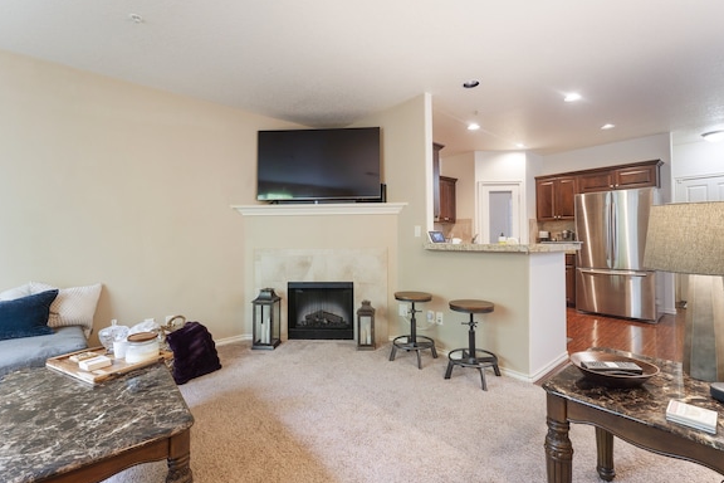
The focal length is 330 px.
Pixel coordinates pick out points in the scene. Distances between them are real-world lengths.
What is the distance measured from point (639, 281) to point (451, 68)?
12.7 ft

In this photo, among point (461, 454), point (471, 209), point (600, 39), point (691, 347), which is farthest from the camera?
point (471, 209)

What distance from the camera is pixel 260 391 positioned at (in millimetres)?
2527

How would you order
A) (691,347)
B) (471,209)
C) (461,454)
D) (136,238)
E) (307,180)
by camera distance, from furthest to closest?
(471,209)
(307,180)
(136,238)
(461,454)
(691,347)

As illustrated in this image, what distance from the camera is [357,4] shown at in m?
2.06

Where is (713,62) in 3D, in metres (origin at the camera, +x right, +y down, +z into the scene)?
(2.97, -1.52, 2.66)

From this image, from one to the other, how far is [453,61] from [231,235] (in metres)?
2.86

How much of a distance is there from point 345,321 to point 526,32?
124 inches

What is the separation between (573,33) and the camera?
2.31m

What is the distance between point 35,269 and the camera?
279 cm

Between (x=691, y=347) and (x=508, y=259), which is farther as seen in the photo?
(x=508, y=259)

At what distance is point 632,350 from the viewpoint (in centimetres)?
325

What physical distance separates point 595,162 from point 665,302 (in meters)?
2.35

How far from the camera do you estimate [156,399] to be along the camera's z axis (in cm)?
147

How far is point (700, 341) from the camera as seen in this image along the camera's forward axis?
47.7 inches

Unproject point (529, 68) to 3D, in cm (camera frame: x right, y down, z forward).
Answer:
(147, -152, 282)

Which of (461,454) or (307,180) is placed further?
(307,180)

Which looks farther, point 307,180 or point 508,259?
point 307,180

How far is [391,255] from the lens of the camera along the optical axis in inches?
147

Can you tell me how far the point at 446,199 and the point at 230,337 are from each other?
3916mm

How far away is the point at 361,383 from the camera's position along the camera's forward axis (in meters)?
2.64

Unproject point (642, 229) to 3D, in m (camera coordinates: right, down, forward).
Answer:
(3.76, -0.16, 4.30)

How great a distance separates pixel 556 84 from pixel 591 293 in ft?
10.6
